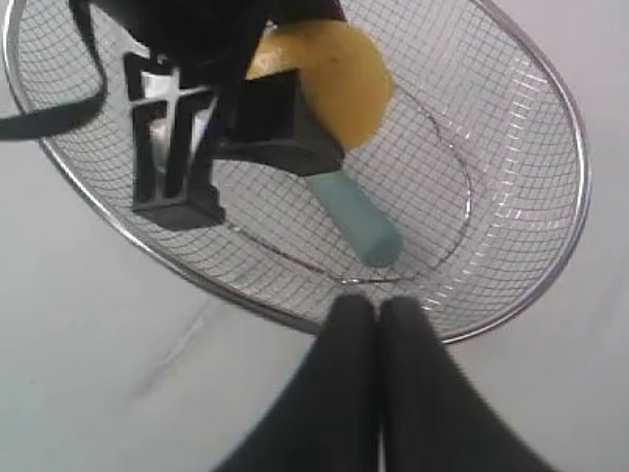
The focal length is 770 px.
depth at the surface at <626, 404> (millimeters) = 392
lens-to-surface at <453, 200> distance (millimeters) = 428
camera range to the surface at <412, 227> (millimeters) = 423
